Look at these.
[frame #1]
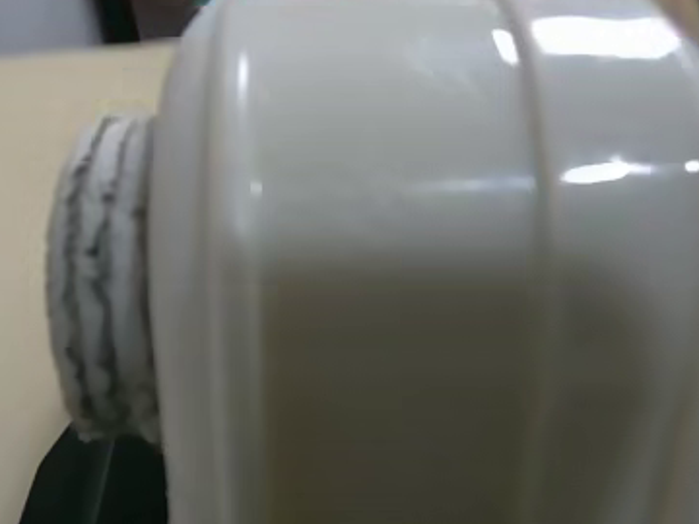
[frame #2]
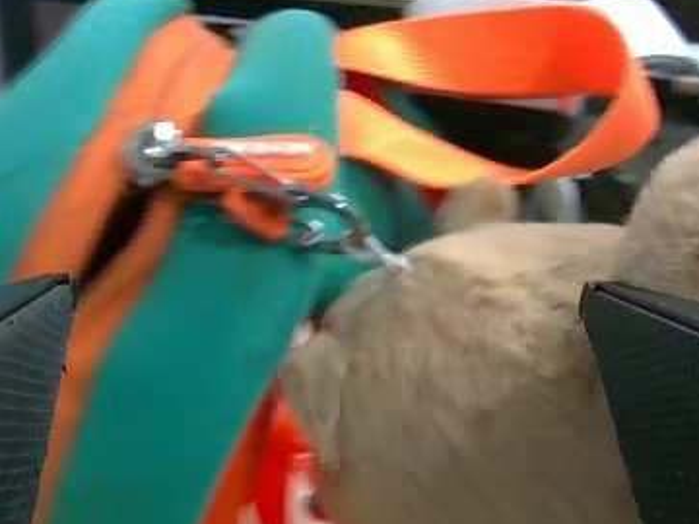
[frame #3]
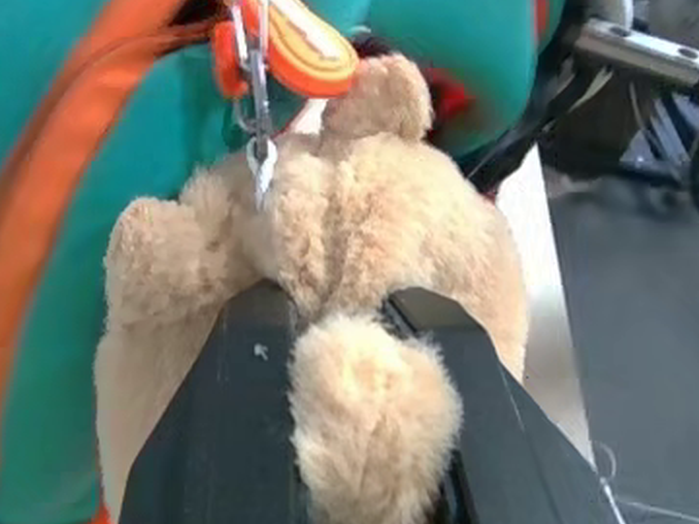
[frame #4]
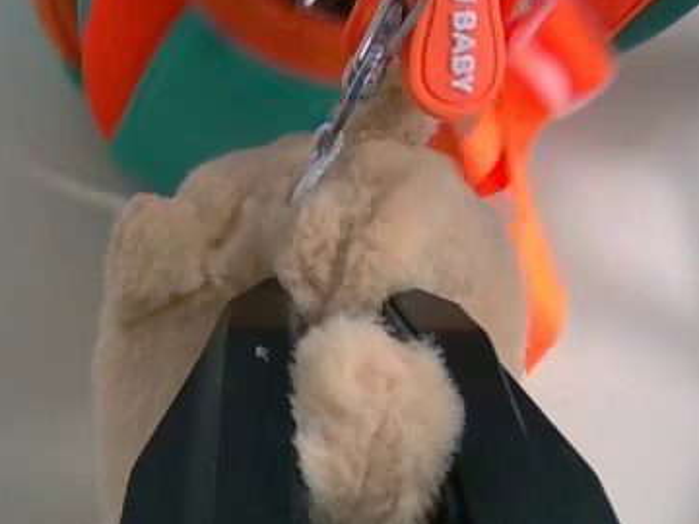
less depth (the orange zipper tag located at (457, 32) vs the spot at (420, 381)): The spot at (420, 381)
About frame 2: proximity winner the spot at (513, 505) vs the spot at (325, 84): The spot at (513, 505)
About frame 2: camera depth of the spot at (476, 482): 109 millimeters
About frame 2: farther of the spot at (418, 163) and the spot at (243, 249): The spot at (418, 163)
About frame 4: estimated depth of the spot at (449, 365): 72 millimeters
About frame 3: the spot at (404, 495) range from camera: 64 millimeters
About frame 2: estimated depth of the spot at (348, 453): 117 millimeters
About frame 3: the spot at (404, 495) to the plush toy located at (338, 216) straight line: 40 millimeters
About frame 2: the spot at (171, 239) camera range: 123 millimeters
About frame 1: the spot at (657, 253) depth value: 58 millimeters
